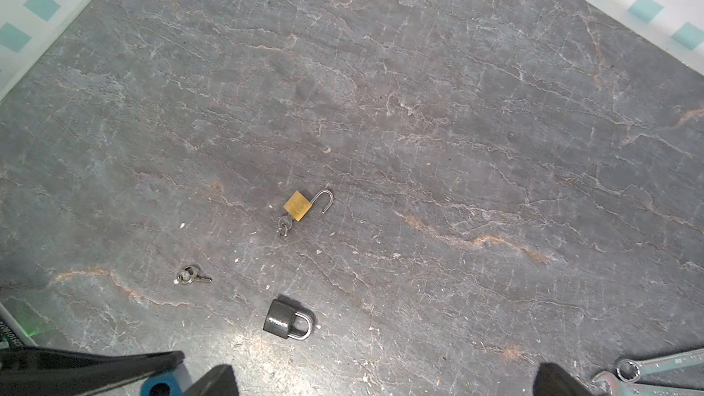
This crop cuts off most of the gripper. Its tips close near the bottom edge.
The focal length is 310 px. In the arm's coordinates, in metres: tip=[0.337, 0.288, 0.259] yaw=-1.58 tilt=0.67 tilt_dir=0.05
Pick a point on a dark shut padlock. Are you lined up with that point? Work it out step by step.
Dark shut padlock: pixel (284, 320)
Where the gripper would land if it went straight down: (394, 309)
Error right in the picture: about -0.117 m
Error up in the picture: about -0.011 m
Picture right, in the arm's axes = (cos(yaw), sin(yaw)) = (cos(-1.58), sin(-1.58)) = (-0.009, -1.000)
Picture up, in the arm's axes = (-sin(yaw), cos(yaw)) = (1.000, -0.009)
Move = error right * picture right + error up * picture up = -0.117 * (-0.009, -1.000) + (-0.011) * (1.000, -0.009) = (-0.010, 0.117) m
Goal = tip + move = (0.337, 0.288) + (-0.010, 0.117) = (0.327, 0.405) m
Length of the move = sqrt((-0.010)^2 + 0.117^2) = 0.117 m
Lined up (within 0.02 m)? 0.117 >= 0.02, so no
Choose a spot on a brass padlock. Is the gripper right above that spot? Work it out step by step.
Brass padlock: pixel (298, 206)
Where the gripper would land if it went straight down: (394, 309)
Error right in the picture: about -0.108 m
Error up in the picture: about 0.106 m
Picture right, in the arm's axes = (cos(yaw), sin(yaw)) = (cos(-1.58), sin(-1.58)) = (-0.009, -1.000)
Picture up, in the arm's axes = (-sin(yaw), cos(yaw)) = (1.000, -0.009)
Move = error right * picture right + error up * picture up = -0.108 * (-0.009, -1.000) + 0.106 * (1.000, -0.009) = (0.107, 0.107) m
Goal = tip + move = (0.337, 0.288) + (0.107, 0.107) = (0.444, 0.395) m
Length of the move = sqrt(0.107^2 + 0.107^2) = 0.151 m
Lined up (within 0.02 m)? 0.151 >= 0.02, so no
